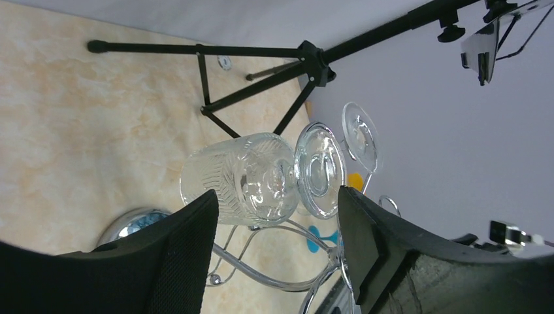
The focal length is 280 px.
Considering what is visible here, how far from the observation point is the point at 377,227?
0.09 m

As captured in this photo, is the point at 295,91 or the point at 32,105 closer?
the point at 32,105

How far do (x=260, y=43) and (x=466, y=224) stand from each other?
0.76m

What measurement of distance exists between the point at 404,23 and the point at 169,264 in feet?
1.20

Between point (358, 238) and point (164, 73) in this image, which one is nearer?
point (358, 238)

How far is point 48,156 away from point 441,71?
2.877 ft

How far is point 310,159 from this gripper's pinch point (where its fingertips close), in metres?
0.04

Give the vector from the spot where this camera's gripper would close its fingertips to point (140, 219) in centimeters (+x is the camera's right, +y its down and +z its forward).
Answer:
(-20.1, 6.9, 24.9)

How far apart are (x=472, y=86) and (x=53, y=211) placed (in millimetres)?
913

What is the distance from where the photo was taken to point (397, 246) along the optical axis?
0.08 meters

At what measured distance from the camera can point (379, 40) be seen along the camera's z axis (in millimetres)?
358

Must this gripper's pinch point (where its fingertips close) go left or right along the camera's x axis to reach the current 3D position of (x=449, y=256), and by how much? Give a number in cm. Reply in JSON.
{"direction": "right", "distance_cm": 3.6}

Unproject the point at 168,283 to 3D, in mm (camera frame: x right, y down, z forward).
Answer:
(-33, 37, 82)

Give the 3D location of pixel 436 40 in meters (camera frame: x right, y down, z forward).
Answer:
(0.423, -0.317, 0.765)

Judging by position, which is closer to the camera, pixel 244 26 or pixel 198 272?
pixel 198 272

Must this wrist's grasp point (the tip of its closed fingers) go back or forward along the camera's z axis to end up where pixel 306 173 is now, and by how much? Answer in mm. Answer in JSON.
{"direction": "forward", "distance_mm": 22}

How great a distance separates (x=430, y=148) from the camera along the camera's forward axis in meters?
0.82

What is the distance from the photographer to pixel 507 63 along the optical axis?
2.272ft

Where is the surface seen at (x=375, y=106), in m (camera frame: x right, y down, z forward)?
(0.296, -0.157, 0.883)

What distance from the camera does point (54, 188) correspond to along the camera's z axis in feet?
1.12

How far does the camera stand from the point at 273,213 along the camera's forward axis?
18.9cm

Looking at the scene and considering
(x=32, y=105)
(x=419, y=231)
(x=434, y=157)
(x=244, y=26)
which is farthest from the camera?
(x=434, y=157)

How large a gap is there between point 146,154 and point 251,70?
0.38 m

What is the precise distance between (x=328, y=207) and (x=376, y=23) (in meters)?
0.80

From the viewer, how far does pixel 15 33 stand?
34.1 centimetres

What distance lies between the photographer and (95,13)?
16.23 inches

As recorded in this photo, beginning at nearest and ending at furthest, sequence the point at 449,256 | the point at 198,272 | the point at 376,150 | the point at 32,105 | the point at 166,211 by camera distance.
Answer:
1. the point at 449,256
2. the point at 198,272
3. the point at 376,150
4. the point at 32,105
5. the point at 166,211
